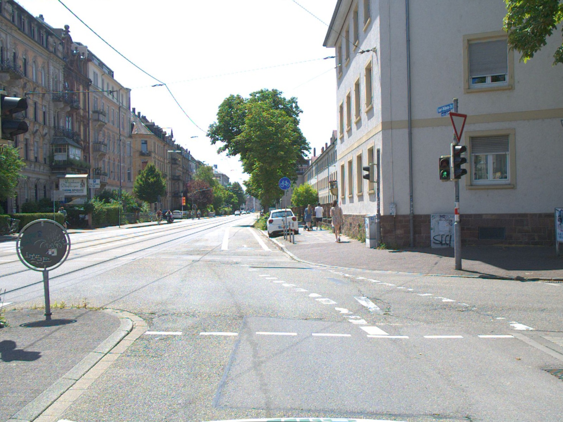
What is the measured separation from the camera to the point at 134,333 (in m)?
6.93

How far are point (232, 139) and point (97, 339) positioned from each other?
48476 millimetres

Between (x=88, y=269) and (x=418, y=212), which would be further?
(x=418, y=212)

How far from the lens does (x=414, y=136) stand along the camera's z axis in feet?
62.5

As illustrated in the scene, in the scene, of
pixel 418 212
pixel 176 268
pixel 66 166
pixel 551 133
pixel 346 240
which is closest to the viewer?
pixel 176 268

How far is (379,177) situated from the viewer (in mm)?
19517

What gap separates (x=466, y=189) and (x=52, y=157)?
49.1 m

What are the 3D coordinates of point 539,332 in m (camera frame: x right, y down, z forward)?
(3.29, 1.48, 7.27)

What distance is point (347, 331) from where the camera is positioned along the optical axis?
713 centimetres

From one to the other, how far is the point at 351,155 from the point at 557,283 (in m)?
15.6

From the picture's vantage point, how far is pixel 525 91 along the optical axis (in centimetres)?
1784

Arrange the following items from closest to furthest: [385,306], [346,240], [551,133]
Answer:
[385,306] → [551,133] → [346,240]

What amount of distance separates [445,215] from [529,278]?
18.8 ft

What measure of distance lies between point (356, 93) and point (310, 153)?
34432 millimetres

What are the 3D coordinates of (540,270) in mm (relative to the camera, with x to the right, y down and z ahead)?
(6117, 1346, 13420)

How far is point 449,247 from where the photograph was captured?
1820 cm

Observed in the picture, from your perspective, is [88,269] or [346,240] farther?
[346,240]

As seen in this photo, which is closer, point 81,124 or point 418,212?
point 418,212

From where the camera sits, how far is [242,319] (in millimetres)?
7893

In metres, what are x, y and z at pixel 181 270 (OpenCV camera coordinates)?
(-2.52, 1.44, 14.30)

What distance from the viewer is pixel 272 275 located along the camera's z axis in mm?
13217

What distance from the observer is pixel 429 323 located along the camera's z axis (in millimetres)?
7984

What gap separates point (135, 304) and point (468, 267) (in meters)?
8.97
